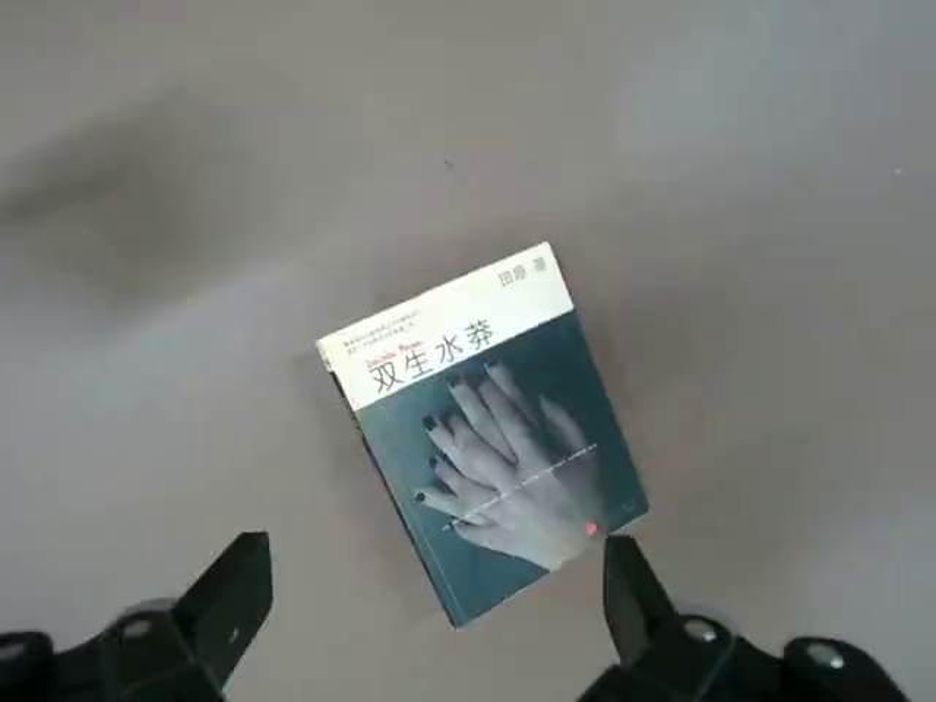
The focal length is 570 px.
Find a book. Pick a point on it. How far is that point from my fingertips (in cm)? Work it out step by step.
Where the fingertips would meet: at (440, 543), depth: about 15.6 cm
Book: at (470, 383), depth: about 37.3 cm
Forward = object depth - fingertip depth = 37.3 - 15.6 = 21.7 cm
Right of the fingertips: about 0.8 cm
Down from the fingertips: about -3.4 cm
Total distance = sqrt(forward^2 + right^2 + down^2) = sqrt(21.7^2 + 0.8^2 + (-3.4)^2) = 22.0 cm
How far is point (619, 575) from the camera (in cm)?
12.0
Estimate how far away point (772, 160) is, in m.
0.408
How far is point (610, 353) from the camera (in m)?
0.410
